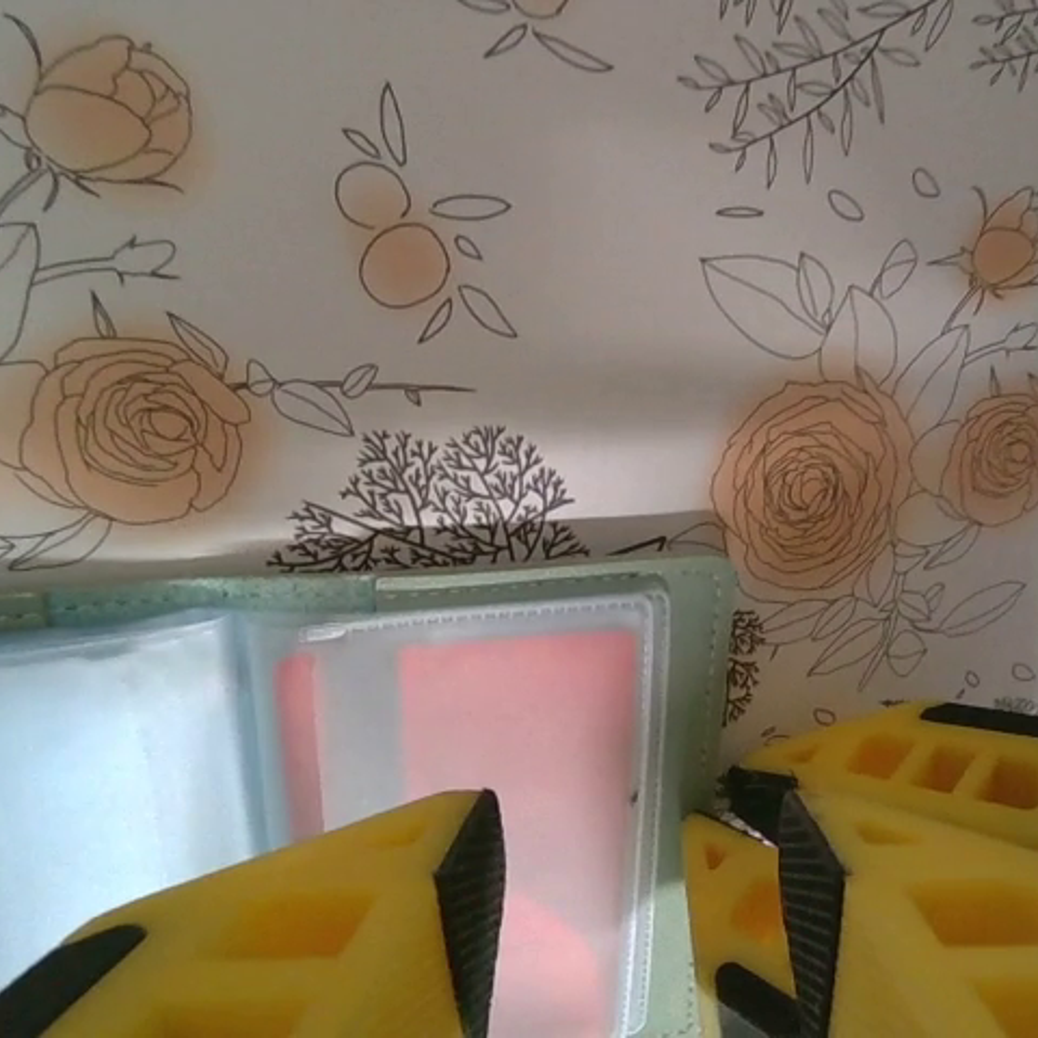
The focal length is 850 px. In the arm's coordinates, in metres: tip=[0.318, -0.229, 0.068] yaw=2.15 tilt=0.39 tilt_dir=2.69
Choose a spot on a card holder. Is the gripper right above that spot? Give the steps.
Card holder: at (360, 589)
Going straight down, the gripper lands at: (546, 672)
Gap right in the image ≈ -0.026 m
Gap up in the image ≈ 0.016 m
Image right, in the arm's axes = (cos(yaw), sin(yaw)) = (cos(2.15), sin(2.15)) = (-0.547, 0.837)
Image up, in the arm's axes = (-sin(yaw), cos(yaw)) = (-0.837, -0.547)
Move = gap right × image right + gap up × image up = -0.026 × (-0.547, 0.837) + 0.016 × (-0.837, -0.547) = (0.001, -0.031) m
Goal = tip + move = (0.318, -0.229) + (0.001, -0.031) = (0.319, -0.260) m
Length of the move = √(0.001² + (-0.031)²) = 0.031 m
Lined up (within 0.02 m)? 0.031 ≥ 0.02, so no
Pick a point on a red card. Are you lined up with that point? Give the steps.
Red card: at (522, 714)
Going straight down, the gripper lands at: (546, 672)
Gap right in the image ≈ -0.004 m
Gap up in the image ≈ -0.007 m
Image right, in the arm's axes = (cos(yaw), sin(yaw)) = (cos(2.15), sin(2.15)) = (-0.547, 0.837)
Image up, in the arm's axes = (-sin(yaw), cos(yaw)) = (-0.837, -0.547)
Move = gap right × image right + gap up × image up = -0.004 × (-0.547, 0.837) + (-0.007) × (-0.837, -0.547) = (0.008, 0.000) m
Goal = tip + move = (0.318, -0.229) + (0.008, 0.000) = (0.326, -0.229) m
Length of the move = √(0.008² + 0.000²) = 0.008 m
Lined up (within 0.02 m)? 0.008 < 0.02, so yes
